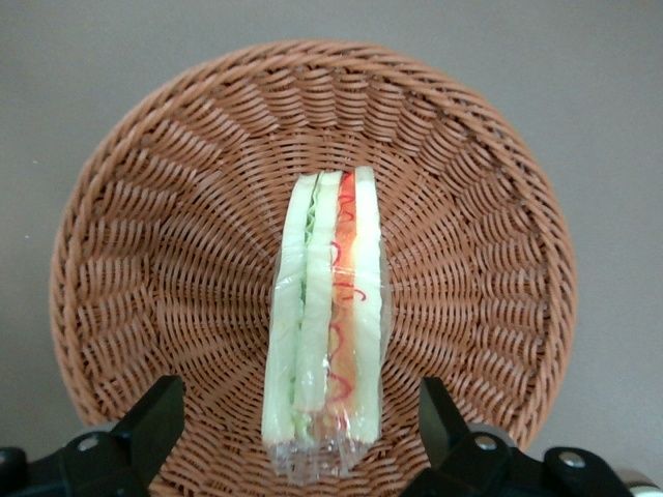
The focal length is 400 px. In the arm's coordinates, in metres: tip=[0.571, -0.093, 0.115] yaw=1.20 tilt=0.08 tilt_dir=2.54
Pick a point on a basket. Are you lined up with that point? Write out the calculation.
Basket: at (155, 259)
Going straight down, the gripper lands at: (304, 382)
Offset right in the picture ≈ -0.102 m
Offset up in the picture ≈ 0.041 m
Picture right, in the arm's axes = (cos(yaw), sin(yaw)) = (cos(1.20), sin(1.20)) = (0.362, 0.932)
Picture up, in the arm's axes = (-sin(yaw), cos(yaw)) = (-0.932, 0.362)
Move = offset right × picture right + offset up × picture up = -0.102 × (0.362, 0.932) + 0.041 × (-0.932, 0.362) = (-0.075, -0.080) m
New position = tip + move = (0.571, -0.093) + (-0.075, -0.080) = (0.496, -0.173) m
Distance to move = √((-0.075)² + (-0.080)²) = 0.110 m
Lined up (within 0.02 m)? 0.110 ≥ 0.02, so no
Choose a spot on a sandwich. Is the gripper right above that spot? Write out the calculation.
Sandwich: at (326, 326)
Going straight down, the gripper lands at: (304, 382)
Offset right in the picture ≈ 0.009 m
Offset up in the picture ≈ 0.023 m
Picture right, in the arm's axes = (cos(yaw), sin(yaw)) = (cos(1.20), sin(1.20)) = (0.362, 0.932)
Picture up, in the arm's axes = (-sin(yaw), cos(yaw)) = (-0.932, 0.362)
Move = offset right × picture right + offset up × picture up = 0.009 × (0.362, 0.932) + 0.023 × (-0.932, 0.362) = (-0.018, 0.017) m
New position = tip + move = (0.571, -0.093) + (-0.018, 0.017) = (0.553, -0.076) m
Distance to move = √((-0.018)² + 0.017²) = 0.025 m
Lined up (within 0.02 m)? 0.025 ≥ 0.02, so no
